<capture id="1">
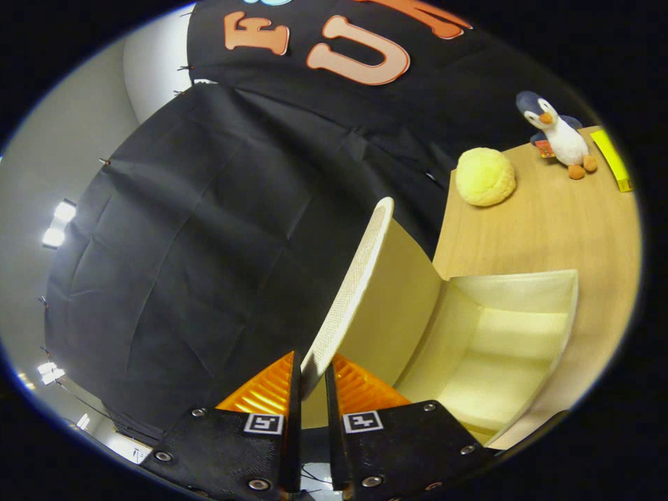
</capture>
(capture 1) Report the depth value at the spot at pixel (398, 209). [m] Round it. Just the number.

0.98

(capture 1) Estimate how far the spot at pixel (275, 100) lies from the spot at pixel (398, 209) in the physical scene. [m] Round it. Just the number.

0.80

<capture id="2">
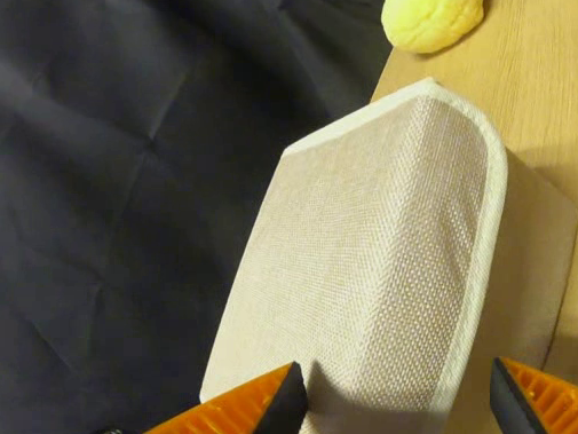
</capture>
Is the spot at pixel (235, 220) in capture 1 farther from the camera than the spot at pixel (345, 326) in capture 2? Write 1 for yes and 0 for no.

1

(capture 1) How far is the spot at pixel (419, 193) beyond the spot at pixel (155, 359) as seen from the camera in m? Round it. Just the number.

0.46

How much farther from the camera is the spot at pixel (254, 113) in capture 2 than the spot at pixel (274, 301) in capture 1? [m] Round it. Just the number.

0.17

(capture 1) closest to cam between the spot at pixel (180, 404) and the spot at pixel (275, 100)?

spot at pixel (180, 404)

